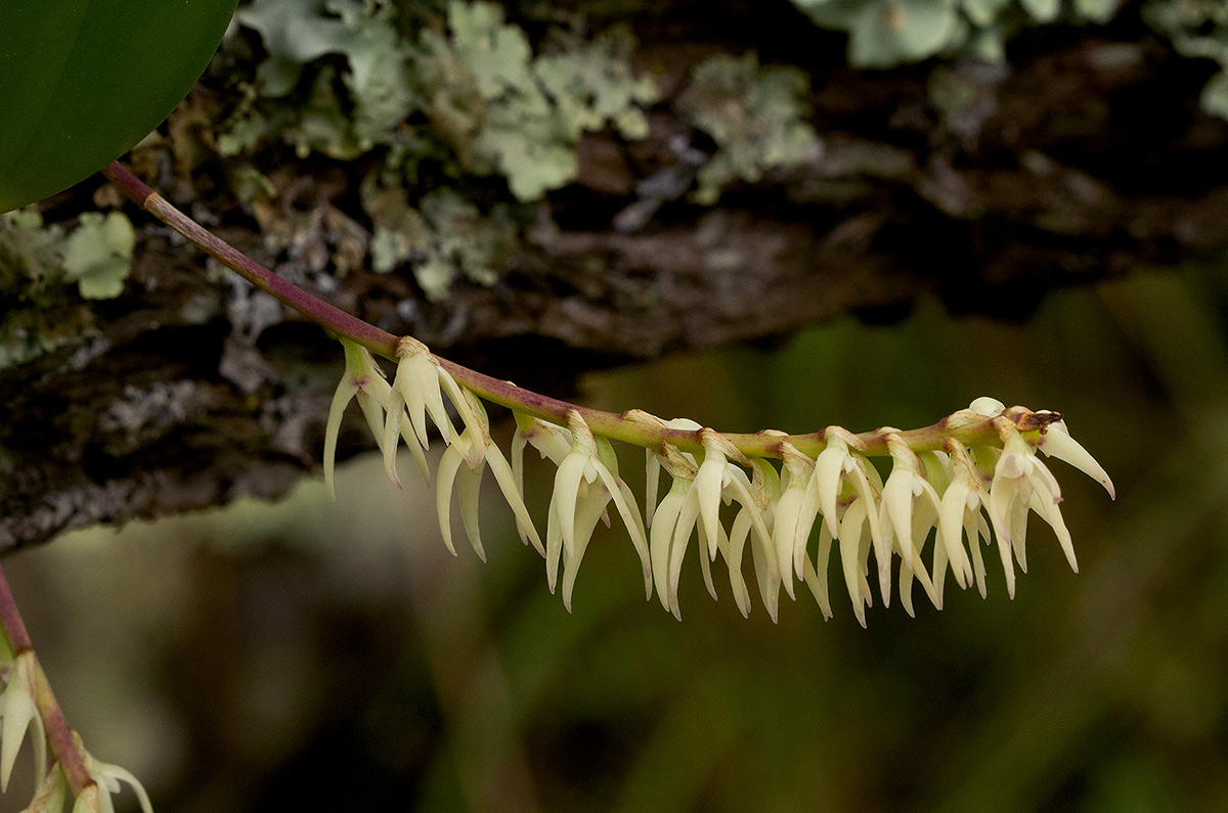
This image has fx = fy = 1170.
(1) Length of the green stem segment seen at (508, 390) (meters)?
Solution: 0.087 m
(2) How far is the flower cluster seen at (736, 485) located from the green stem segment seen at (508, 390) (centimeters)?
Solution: 2.3 cm
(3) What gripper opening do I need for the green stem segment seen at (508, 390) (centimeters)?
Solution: 0.2 cm
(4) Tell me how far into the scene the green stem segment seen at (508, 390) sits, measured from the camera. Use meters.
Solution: 0.111 m
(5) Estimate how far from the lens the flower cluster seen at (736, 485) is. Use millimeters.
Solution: 109 mm
